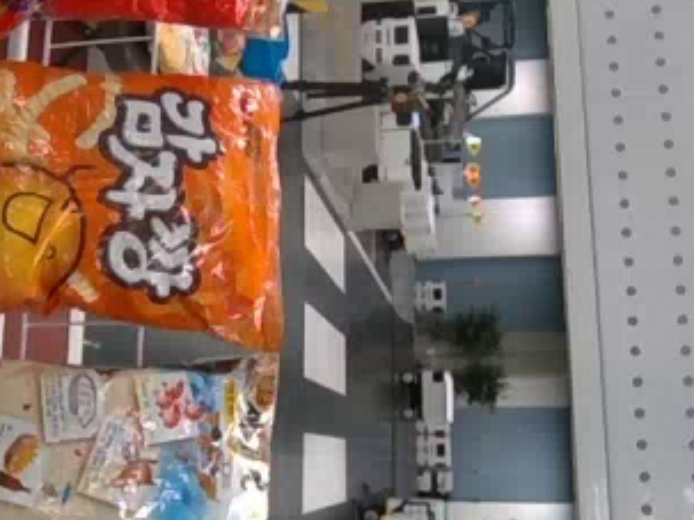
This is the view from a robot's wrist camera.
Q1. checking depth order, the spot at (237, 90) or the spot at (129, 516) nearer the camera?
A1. The spot at (129, 516).

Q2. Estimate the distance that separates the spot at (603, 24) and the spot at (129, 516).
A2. Approximately 37.2 cm.

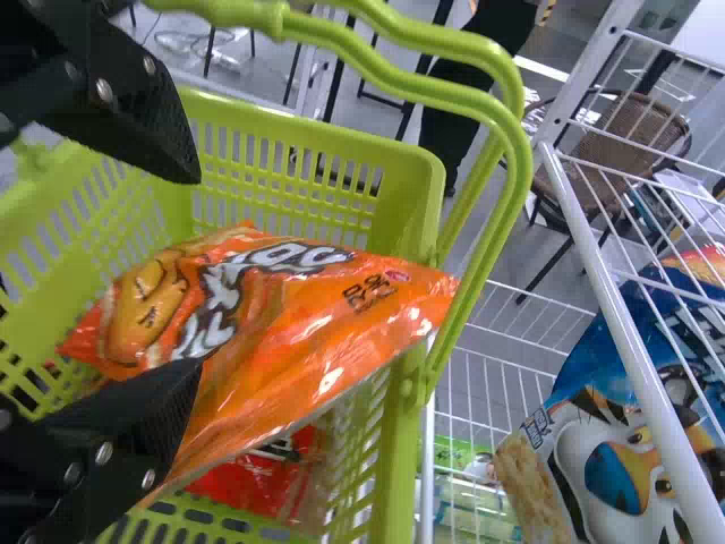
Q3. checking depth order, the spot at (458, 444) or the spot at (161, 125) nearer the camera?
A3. The spot at (161, 125).

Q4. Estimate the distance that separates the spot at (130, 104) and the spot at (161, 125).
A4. Approximately 1.5 cm.

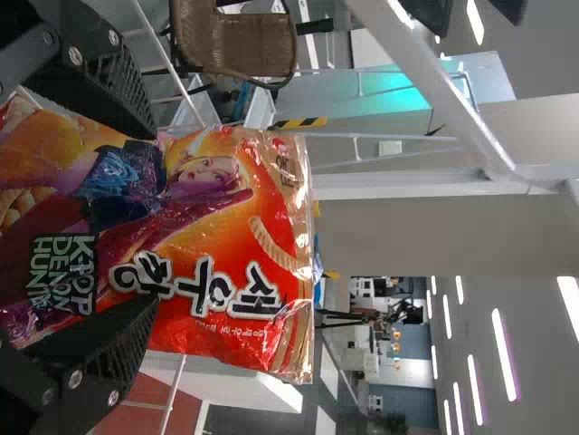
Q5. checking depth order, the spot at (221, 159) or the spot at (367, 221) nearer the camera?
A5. The spot at (221, 159).

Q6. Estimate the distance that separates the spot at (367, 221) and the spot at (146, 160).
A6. Approximately 170.1 cm.

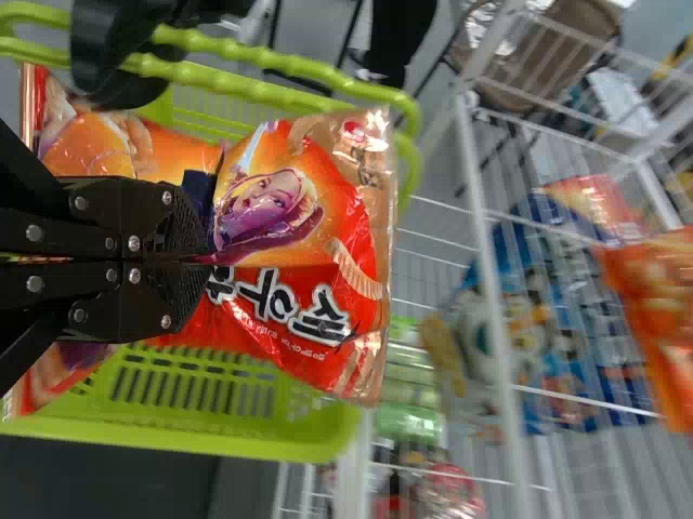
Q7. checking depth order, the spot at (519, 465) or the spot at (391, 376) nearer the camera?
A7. The spot at (519, 465).

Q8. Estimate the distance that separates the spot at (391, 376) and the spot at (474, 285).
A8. Approximately 32.3 cm.

